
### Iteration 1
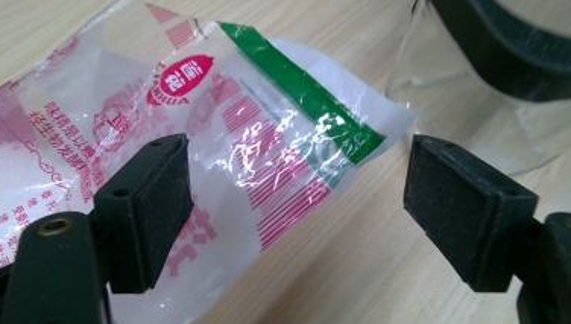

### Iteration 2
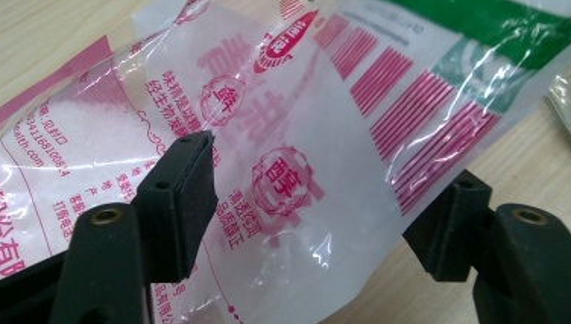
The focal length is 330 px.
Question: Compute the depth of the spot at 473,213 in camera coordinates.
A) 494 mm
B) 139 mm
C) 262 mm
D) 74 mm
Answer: D)

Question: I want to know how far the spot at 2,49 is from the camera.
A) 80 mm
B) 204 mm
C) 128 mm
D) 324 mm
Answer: B)

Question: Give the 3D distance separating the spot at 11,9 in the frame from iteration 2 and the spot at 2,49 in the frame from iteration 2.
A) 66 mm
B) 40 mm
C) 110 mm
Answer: B)

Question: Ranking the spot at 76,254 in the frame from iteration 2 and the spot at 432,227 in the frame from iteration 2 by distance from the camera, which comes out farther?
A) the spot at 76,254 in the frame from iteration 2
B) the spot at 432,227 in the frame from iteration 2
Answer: B)

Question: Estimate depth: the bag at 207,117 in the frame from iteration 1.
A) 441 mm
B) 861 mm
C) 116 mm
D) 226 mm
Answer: C)

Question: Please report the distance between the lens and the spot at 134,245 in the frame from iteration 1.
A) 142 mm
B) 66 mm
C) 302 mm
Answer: B)

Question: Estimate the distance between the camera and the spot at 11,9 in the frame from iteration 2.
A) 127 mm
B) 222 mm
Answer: B)

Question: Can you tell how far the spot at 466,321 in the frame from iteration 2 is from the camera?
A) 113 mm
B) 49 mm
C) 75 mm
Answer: A)

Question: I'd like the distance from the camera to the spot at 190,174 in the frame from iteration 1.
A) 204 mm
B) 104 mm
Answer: B)

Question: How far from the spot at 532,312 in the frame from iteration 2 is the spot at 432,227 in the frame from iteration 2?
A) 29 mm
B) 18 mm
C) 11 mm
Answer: A)

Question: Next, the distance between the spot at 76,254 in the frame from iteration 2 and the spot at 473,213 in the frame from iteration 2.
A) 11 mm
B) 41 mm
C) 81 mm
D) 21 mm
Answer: C)

